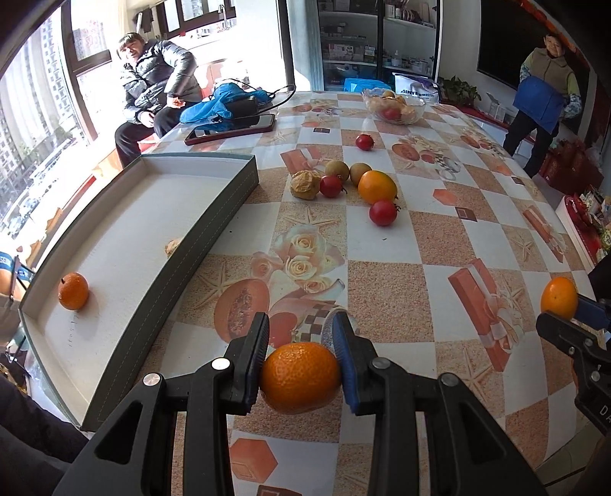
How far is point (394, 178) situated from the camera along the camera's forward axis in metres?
0.244

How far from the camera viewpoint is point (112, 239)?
0.691 ft

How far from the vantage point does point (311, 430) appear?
109mm

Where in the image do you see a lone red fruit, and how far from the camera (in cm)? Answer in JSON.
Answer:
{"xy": [364, 142], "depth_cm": 27.4}

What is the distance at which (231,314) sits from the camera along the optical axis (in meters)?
0.158

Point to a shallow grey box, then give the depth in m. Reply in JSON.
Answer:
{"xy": [214, 221], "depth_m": 0.189}

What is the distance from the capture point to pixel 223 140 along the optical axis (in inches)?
13.27

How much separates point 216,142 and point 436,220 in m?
0.345

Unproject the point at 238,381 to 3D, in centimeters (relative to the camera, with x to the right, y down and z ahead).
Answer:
(-2.1, 4.2, 7.2)

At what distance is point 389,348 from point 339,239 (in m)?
0.097

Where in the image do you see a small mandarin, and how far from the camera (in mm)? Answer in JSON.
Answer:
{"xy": [301, 376], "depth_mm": 79}

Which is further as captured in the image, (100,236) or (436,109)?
(436,109)

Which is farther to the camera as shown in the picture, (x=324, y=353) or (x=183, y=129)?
(x=183, y=129)

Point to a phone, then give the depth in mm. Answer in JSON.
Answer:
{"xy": [229, 130], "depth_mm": 347}

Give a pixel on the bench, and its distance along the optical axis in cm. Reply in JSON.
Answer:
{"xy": [146, 144], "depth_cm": 127.5}

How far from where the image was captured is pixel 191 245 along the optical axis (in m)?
0.168

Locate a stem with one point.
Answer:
[62,280]

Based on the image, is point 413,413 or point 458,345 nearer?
point 413,413

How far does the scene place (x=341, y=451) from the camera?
0.100m

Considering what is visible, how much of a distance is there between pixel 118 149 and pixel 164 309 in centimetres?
154.9

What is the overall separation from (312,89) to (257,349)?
1700 millimetres

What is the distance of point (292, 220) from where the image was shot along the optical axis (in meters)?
0.208

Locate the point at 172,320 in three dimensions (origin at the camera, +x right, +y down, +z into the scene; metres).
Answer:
(-0.097, 0.046, 0.157)
